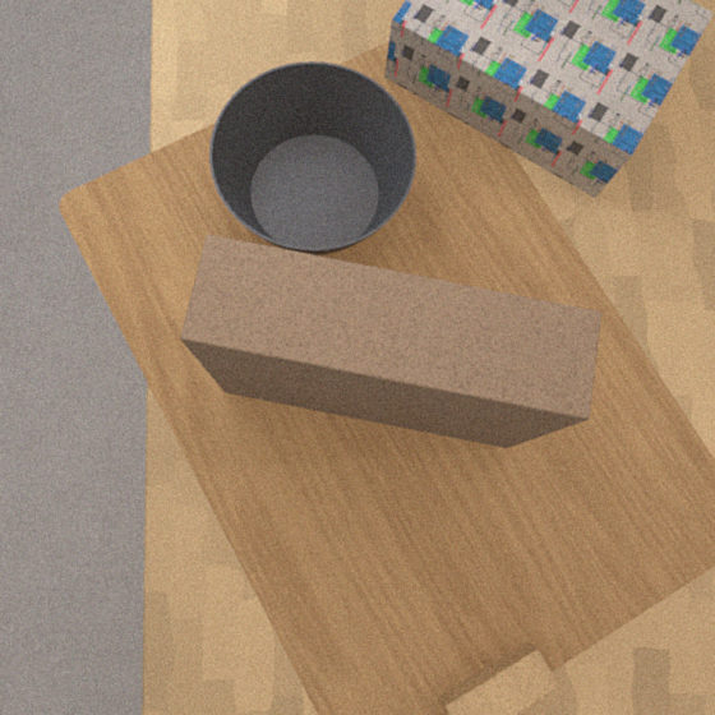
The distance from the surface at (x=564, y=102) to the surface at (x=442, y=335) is 267 millimeters.
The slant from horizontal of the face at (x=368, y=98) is 73°.
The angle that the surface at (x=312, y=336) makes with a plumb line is 90°.
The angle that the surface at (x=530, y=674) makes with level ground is 0°.
